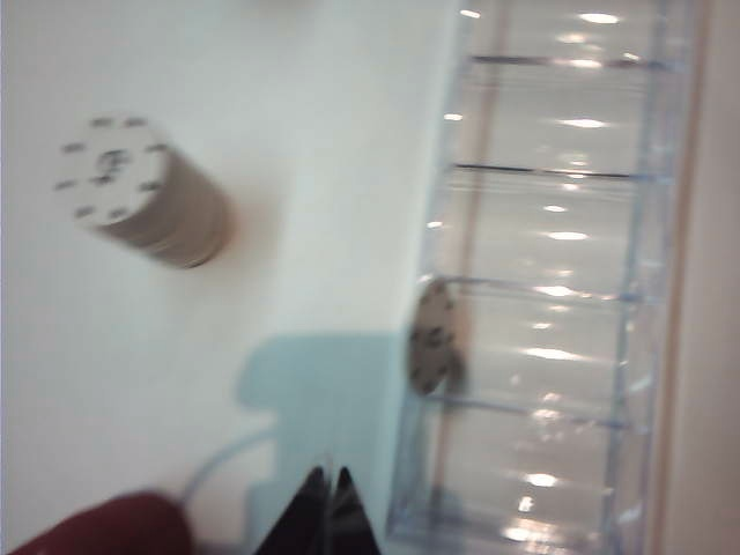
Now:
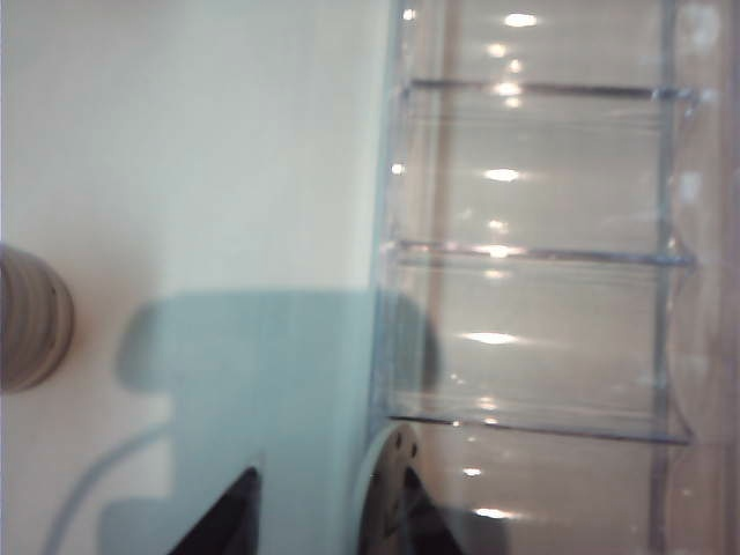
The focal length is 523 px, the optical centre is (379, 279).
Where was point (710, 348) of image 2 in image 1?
[674, 248]
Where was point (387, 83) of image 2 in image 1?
[453, 59]
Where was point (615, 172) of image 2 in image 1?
[613, 123]
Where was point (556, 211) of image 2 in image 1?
[568, 149]
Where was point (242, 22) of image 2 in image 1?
[354, 17]
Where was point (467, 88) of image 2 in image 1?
[510, 64]
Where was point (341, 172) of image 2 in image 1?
[417, 120]
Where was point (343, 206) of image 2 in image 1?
[417, 143]
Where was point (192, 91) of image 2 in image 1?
[318, 64]
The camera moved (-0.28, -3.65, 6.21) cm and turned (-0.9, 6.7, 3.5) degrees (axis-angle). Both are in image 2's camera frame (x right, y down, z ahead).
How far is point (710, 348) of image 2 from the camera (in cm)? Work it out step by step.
In image 1: (674, 248)
Lens distortion: small
Corrected for the turn = (674, 248) rotated by (0.9, -6.7, -3.5) degrees = (596, 227)
Parallax in y = 227 - 348 = -121 px
Pixels from centre = 227 - 279 = -52 px
Depth = (focal length * move down - pixels from centre * move ahead) / parallax = (523 * (-3.65) - (-52) * 6.21) / (-121) = (-1908.95 - (-322.92)) / (-121) = -1586.03 / (-121) = 13.1 cm
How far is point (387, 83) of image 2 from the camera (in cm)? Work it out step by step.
In image 1: (453, 59)
Lens distortion: small
Corrected for the turn = (453, 59) rotated by (0.9, -6.7, -3.5) degrees = (378, 49)
Parallax in y = 49 - 83 = -34 px
Pixels from centre = 49 - 279 = -230 px
Depth = (focal length * move down - pixels from centre * move ahead) / parallax = (523 * (-3.65) - (-230) * 6.21) / (-34) = (-1908.95 - (-1428.3)) / (-34) = -480.65 / (-34) = 14.1 cm
